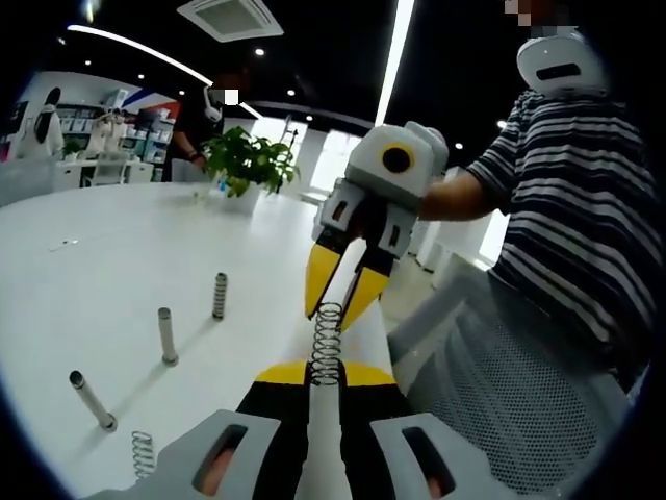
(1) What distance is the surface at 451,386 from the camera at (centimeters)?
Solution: 21 cm.
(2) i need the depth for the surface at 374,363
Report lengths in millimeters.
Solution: 247 mm.
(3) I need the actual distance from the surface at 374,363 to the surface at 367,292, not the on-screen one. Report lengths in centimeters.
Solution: 15 cm.
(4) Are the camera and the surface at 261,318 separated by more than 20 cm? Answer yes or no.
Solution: Yes.
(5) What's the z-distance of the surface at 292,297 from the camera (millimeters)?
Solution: 343 mm.
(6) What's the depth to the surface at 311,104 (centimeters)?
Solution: 398 cm.
